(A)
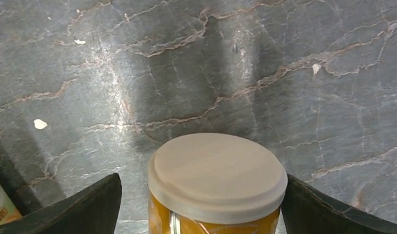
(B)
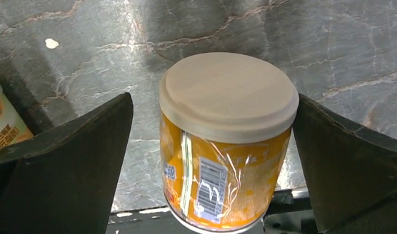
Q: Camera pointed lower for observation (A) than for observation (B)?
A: no
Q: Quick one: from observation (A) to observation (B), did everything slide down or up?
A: up
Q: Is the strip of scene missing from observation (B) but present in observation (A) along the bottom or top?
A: top
